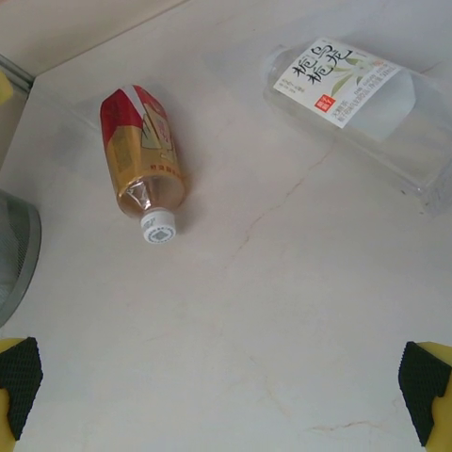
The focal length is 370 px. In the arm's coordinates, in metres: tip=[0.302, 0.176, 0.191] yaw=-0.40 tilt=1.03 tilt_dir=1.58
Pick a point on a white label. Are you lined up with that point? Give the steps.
White label: at (334, 77)
Where the gripper would land if lowered vertically: (374, 383)
Error right in the picture ≈ 0.017 m (measured in the arm's xy plane; from this camera angle, the point appears left of the landing spot)
Error up in the picture ≈ 0.201 m
Picture right, in the arm's axes = (cos(yaw), sin(yaw)) = (cos(-0.40), sin(-0.40)) = (0.921, -0.389)
Picture up, in the arm's axes = (-sin(yaw), cos(yaw)) = (0.389, 0.921)
Move = error right × picture right + error up × picture up = 0.017 × (0.921, -0.389) + 0.201 × (0.389, 0.921) = (0.094, 0.179) m
Goal = tip + move = (0.302, 0.176) + (0.094, 0.179) = (0.396, 0.355) m
Length of the move = √(0.094² + 0.179²) = 0.202 m
Lined up (within 0.02 m)? 0.202 ≥ 0.02, so no
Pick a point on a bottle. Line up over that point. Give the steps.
Bottle: at (136, 131)
Where the gripper would land if lowered vertically: (374, 383)
Error right in the picture ≈ -0.172 m
Error up in the picture ≈ 0.228 m
Picture right, in the arm's axes = (cos(yaw), sin(yaw)) = (cos(-0.40), sin(-0.40)) = (0.921, -0.389)
Picture up, in the arm's axes = (-sin(yaw), cos(yaw)) = (0.389, 0.921)
Move = error right × picture right + error up × picture up = -0.172 × (0.921, -0.389) + 0.228 × (0.389, 0.921) = (-0.070, 0.277) m
Goal = tip + move = (0.302, 0.176) + (-0.070, 0.277) = (0.232, 0.453) m
Length of the move = √((-0.070)² + 0.277²) = 0.286 m
Lined up before moving (within 0.02 m)? 0.286 ≥ 0.02, so no
